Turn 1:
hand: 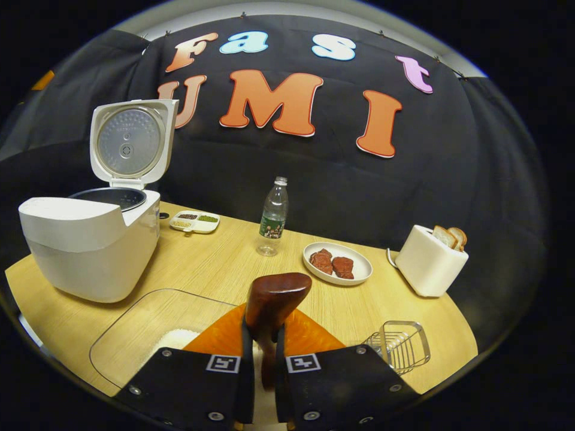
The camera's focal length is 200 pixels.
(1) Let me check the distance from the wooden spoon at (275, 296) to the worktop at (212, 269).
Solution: approximately 14.2 inches
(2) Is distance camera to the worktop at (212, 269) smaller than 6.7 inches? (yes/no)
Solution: no
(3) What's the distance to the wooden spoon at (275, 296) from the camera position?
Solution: approximately 3.1 inches
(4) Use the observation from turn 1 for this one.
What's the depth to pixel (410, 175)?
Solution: approximately 24.8 inches
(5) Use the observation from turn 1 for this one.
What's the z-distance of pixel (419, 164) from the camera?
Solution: approximately 24.0 inches
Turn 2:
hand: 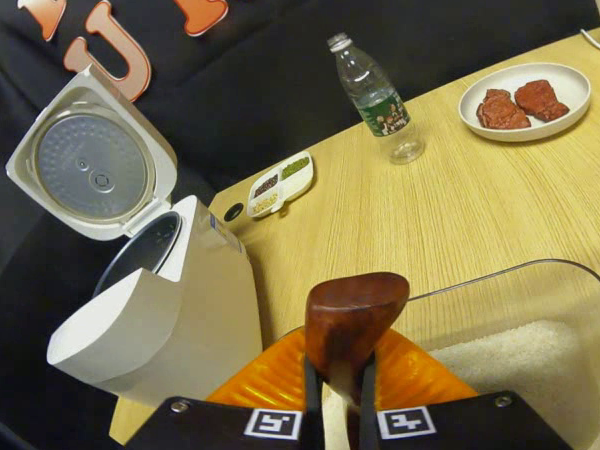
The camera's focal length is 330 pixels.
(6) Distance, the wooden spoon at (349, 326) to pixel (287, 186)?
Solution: approximately 20.9 inches
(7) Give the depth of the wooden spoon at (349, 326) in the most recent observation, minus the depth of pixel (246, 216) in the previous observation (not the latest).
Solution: -26.0 inches
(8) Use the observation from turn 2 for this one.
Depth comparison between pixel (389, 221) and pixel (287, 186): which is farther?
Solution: pixel (287, 186)
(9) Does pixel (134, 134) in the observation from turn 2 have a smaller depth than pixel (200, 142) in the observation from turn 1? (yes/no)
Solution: yes
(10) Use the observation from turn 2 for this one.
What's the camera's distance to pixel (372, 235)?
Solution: approximately 15.4 inches
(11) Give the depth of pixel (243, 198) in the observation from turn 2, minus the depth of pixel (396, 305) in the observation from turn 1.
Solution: 15.2 inches
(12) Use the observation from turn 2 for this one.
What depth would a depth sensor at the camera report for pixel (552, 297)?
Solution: approximately 7.4 inches
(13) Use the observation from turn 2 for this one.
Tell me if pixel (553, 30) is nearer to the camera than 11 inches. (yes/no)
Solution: no
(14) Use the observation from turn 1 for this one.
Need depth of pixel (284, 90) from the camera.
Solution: approximately 22.0 inches
